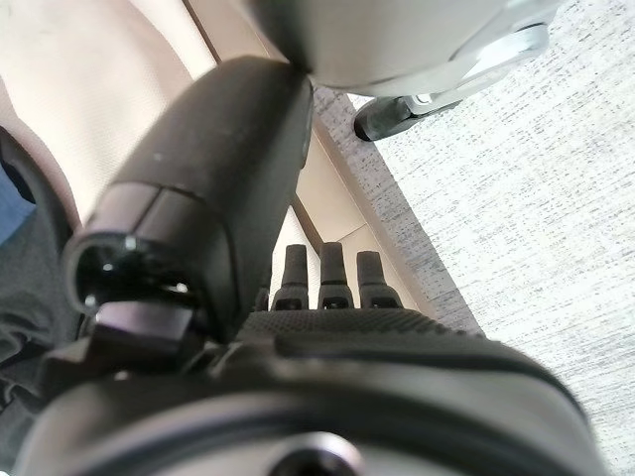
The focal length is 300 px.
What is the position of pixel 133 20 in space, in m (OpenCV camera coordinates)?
(-0.175, -0.235, 0.333)

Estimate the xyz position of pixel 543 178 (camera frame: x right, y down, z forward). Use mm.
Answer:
(514, -116, 620)

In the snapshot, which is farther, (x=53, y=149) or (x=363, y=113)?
(x=363, y=113)

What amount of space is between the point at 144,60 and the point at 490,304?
2.736ft

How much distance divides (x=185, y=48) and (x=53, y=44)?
13.5 centimetres

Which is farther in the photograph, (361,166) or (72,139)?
(361,166)

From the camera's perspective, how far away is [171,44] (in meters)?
0.361

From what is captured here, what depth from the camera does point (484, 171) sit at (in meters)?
0.650

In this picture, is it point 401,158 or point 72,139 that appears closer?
point 72,139

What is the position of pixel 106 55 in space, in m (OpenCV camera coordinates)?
(-0.195, -0.188, 0.318)

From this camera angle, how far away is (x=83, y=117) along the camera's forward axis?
31.2cm

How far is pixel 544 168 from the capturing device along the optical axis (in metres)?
0.614

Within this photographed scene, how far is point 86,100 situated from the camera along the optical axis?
1.026 feet

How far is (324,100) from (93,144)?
1.761 ft

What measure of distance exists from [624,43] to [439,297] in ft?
1.957

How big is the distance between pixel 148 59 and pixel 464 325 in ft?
2.772

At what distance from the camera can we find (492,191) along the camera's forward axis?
0.657 meters

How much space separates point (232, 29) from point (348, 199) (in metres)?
0.299

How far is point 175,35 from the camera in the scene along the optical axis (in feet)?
1.207

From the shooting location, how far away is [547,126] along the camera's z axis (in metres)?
0.592

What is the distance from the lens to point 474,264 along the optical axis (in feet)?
2.338
